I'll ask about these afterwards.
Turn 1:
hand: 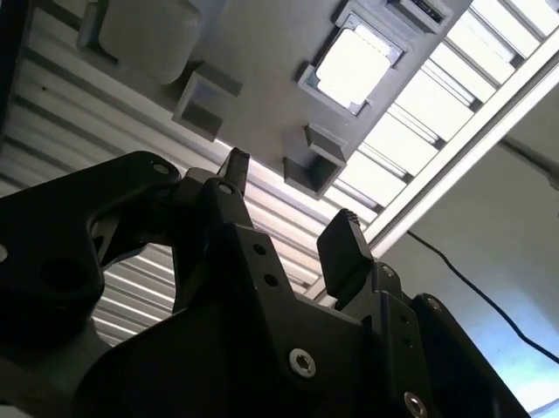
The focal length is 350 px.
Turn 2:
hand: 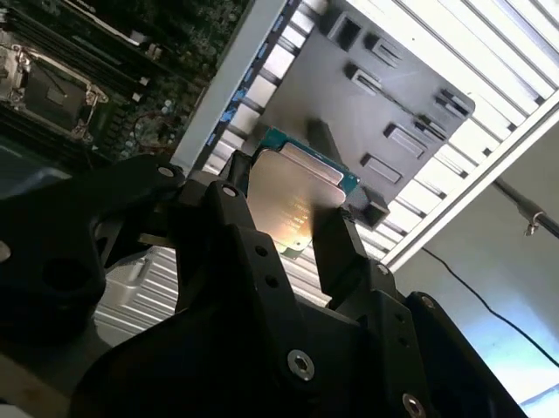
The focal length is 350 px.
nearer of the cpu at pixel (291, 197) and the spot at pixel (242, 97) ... The cpu at pixel (291, 197).
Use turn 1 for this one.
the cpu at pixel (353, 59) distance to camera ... 0.240 metres.
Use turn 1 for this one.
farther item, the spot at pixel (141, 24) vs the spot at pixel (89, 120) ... The spot at pixel (89, 120).
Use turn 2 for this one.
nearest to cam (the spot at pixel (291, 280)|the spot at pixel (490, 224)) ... The spot at pixel (291, 280).
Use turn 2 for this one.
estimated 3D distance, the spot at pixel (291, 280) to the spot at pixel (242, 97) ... 0.353 metres.
